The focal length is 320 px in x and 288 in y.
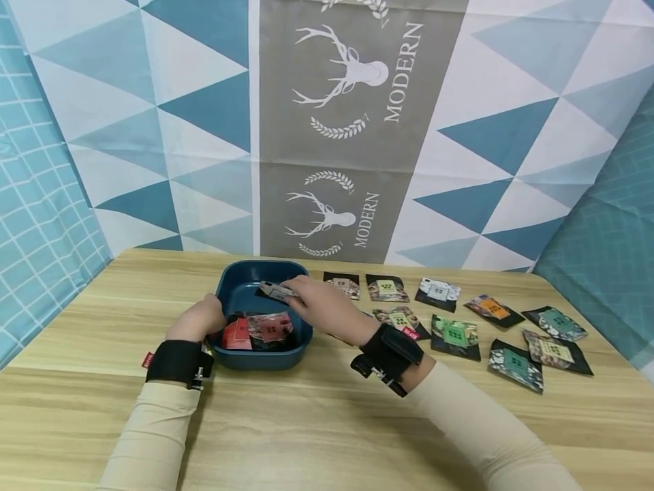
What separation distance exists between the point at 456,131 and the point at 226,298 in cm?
53.4

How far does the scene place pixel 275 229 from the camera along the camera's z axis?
70.8 centimetres

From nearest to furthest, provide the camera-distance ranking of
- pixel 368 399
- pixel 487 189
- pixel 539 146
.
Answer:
pixel 368 399
pixel 539 146
pixel 487 189

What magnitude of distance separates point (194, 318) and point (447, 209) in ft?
1.766

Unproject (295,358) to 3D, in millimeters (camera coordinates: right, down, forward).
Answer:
(-49, 196, 490)

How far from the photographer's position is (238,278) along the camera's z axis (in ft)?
1.977

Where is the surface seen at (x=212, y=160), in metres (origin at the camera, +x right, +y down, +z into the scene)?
(-0.222, -0.183, 0.595)

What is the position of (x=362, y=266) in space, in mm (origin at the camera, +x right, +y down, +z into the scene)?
(83, 55, 753)

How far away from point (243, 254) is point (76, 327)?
359 mm

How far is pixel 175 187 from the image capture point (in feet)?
2.072

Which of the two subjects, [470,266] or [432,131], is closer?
[432,131]

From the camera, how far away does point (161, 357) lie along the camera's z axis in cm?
36.1

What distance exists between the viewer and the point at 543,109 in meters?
0.551

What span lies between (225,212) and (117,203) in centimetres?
22.4

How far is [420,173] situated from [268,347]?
1.486ft

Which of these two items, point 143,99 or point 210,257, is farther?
point 210,257

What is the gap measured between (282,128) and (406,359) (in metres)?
0.461

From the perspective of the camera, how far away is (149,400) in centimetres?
32.5

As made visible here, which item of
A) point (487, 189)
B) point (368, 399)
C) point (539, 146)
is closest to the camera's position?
point (368, 399)

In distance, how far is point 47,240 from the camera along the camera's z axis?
1.711 ft

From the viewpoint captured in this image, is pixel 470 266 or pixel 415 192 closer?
pixel 415 192

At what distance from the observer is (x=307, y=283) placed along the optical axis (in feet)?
1.422

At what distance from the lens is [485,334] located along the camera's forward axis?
1.956ft
